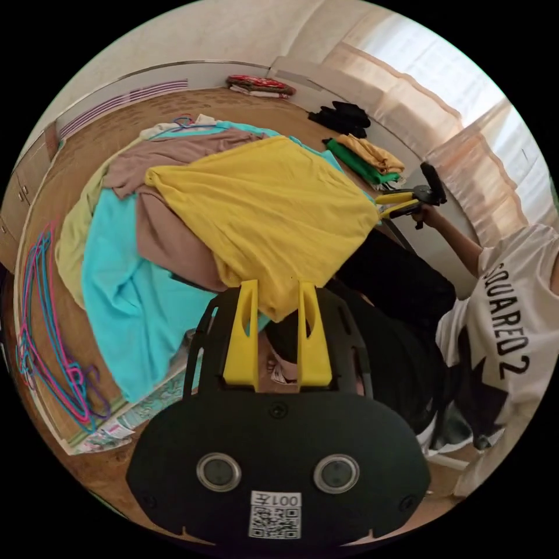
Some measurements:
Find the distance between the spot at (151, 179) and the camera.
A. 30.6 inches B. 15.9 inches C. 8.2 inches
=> C
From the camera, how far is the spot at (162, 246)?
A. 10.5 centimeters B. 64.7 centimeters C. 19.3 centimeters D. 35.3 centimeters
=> C
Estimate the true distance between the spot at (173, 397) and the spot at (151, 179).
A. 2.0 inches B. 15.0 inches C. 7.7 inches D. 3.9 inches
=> B
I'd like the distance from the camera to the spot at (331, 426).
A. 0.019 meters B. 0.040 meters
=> B
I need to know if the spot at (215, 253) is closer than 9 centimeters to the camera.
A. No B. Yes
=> A
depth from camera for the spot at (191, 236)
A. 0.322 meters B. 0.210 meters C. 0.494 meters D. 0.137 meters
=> B
